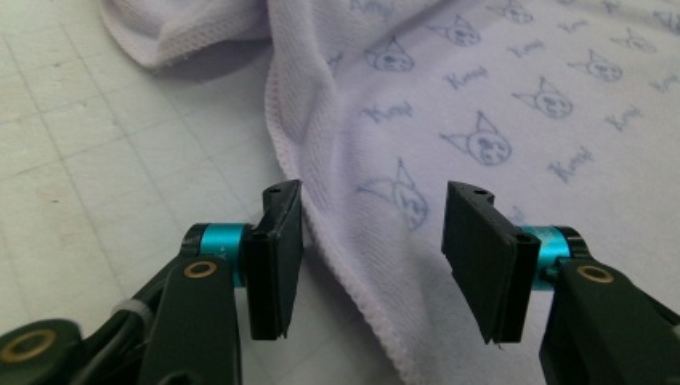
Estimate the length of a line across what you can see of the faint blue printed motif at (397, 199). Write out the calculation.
Physical size ≈ 1.9 cm
Edges: (382, 178), (416, 226)
Apparent size = √((416 - 382)² + (226 - 178)²) = 59 px
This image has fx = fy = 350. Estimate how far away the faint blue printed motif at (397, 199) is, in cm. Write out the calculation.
Depth = focal length × physical size / apparent size = 350 × 1.9 / 59 = 11.3 cm
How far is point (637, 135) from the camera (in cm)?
17.1
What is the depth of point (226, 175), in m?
0.120
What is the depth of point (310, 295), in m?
0.102
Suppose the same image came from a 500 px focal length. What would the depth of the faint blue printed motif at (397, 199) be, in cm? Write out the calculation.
Depth = focal length × physical size / apparent size = 500 × 1.9 / 59 = 16.1 cm
